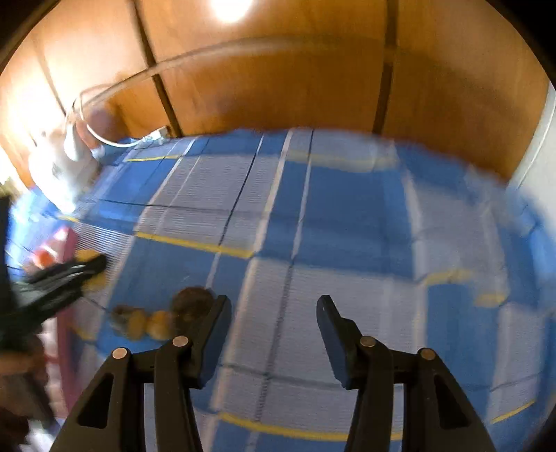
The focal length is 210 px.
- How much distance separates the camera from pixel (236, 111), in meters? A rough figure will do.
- 0.32 meters
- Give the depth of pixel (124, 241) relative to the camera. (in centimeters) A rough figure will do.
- 23 centimeters
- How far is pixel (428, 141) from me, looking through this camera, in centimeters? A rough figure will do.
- 28 centimeters
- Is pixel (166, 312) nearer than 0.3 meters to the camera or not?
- yes
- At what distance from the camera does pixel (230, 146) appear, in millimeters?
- 309 millimeters
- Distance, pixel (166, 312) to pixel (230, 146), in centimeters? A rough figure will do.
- 26 centimeters
